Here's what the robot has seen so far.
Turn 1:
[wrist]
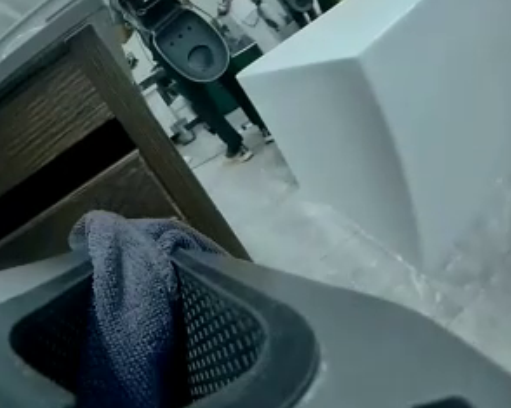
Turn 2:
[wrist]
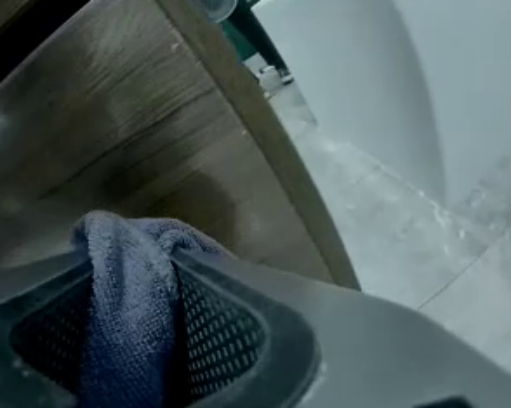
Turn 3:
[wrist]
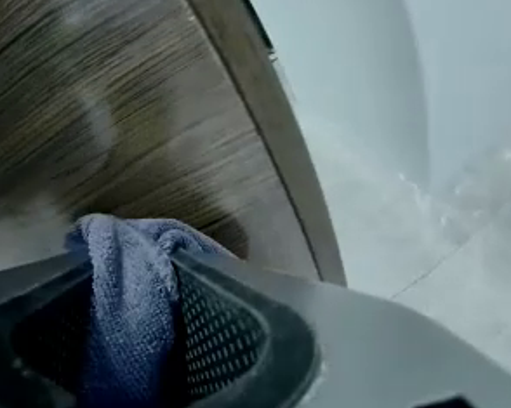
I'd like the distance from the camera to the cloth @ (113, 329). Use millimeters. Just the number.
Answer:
89
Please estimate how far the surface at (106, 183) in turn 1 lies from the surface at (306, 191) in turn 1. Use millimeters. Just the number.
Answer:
1106
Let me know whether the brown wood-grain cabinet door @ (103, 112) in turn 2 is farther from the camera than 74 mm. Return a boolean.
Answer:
True
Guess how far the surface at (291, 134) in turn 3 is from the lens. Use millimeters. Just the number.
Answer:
132
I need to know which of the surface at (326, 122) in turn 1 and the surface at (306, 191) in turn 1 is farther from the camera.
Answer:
surface at (306, 191) in turn 1
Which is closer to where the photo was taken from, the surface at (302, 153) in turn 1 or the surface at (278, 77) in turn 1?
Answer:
surface at (278, 77) in turn 1
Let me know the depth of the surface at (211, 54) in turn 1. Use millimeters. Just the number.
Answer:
1265
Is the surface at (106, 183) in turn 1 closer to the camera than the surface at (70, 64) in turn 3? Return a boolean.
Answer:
False
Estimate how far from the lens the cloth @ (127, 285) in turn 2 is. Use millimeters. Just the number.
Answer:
92
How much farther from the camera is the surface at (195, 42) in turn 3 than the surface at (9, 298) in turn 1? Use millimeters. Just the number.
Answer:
37
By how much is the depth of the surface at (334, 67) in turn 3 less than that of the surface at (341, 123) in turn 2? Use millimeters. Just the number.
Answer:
270
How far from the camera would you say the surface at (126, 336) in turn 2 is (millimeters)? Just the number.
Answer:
88
